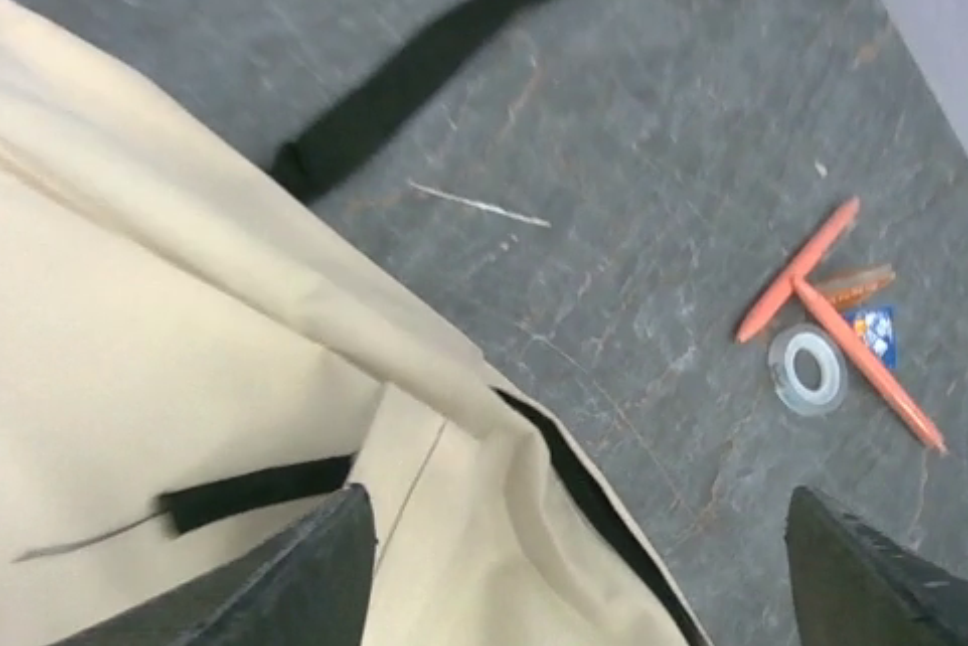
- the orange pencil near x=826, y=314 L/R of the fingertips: right
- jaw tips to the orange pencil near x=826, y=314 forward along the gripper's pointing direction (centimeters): 25.6
